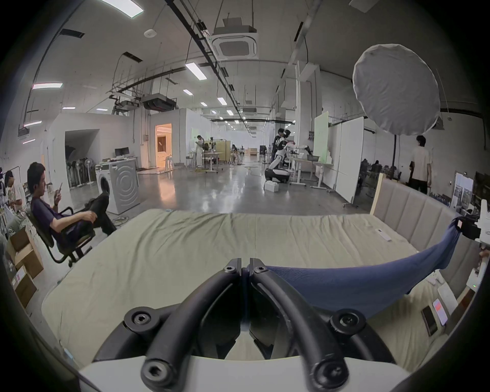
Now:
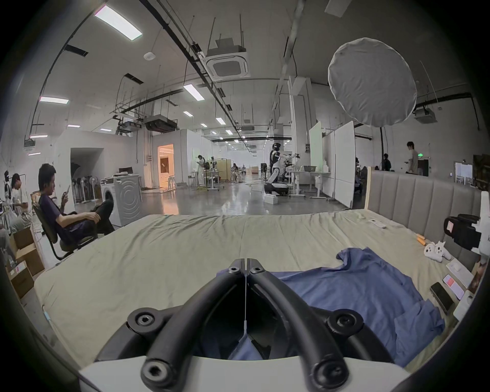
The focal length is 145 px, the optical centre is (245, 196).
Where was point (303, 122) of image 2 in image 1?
[308, 109]
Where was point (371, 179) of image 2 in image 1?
[381, 186]
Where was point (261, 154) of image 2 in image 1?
[261, 136]
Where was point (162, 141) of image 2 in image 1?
[160, 120]
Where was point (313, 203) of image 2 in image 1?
[314, 194]
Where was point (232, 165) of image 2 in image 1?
[231, 146]
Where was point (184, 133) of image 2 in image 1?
[183, 112]
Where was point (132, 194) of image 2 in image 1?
[128, 179]
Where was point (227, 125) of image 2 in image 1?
[228, 105]
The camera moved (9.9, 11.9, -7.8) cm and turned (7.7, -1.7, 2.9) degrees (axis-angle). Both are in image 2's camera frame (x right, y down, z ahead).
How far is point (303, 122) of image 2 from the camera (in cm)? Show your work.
Same point in image 1: (308, 109)
Lens distortion: too large to triangulate
Depth ≈ 532.3 cm
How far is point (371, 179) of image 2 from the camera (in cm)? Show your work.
Same point in image 1: (381, 186)
Lens distortion: too large to triangulate
Depth ≈ 92.8 cm
